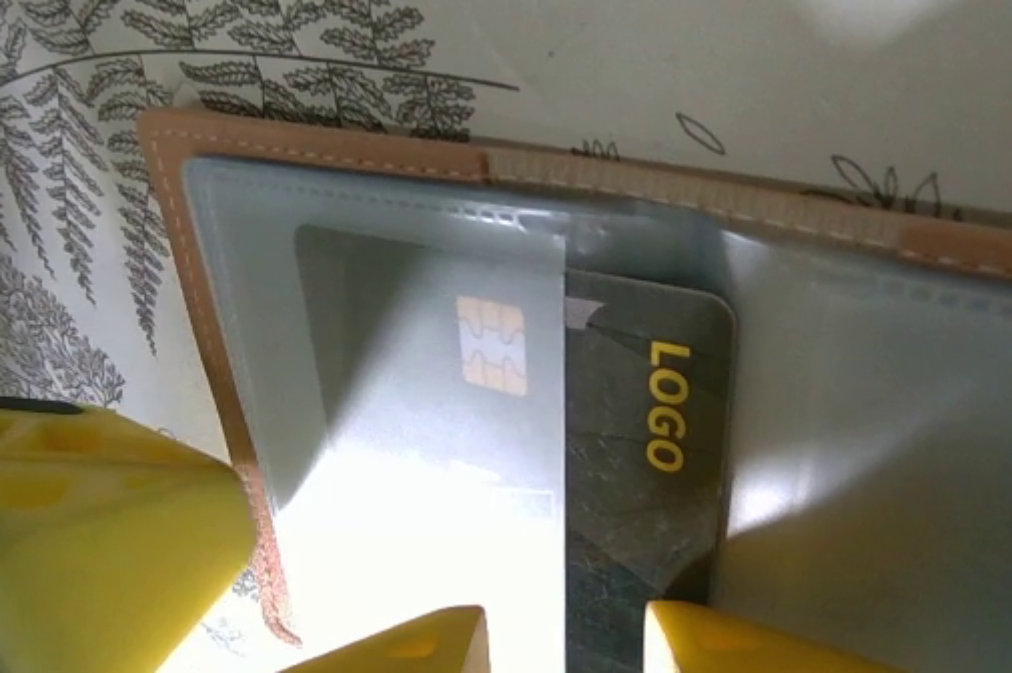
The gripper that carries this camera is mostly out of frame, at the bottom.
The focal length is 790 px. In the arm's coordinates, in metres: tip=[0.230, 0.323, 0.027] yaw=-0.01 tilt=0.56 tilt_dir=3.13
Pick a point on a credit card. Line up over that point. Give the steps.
Credit card: pixel (648, 345)
Where the gripper would land: (613, 585)
Gap right in the picture ≈ 0.004 m
Gap up in the picture ≈ 0.036 m
Picture right, in the arm's axes = (cos(yaw), sin(yaw)) = (cos(-0.01), sin(-0.01)) = (1.000, -0.010)
Picture up, in the arm's axes = (-sin(yaw), cos(yaw)) = (0.010, 1.000)
Move = gap right * picture right + gap up * picture up = 0.004 * (1.000, -0.010) + 0.036 * (0.010, 1.000) = (0.004, 0.036) m
New position = tip + move = (0.230, 0.323) + (0.004, 0.036) = (0.234, 0.359) m
Length of the move = sqrt(0.004^2 + 0.036^2) = 0.036 m
Already lined up (within 0.02 m)? 0.036 >= 0.02, so no
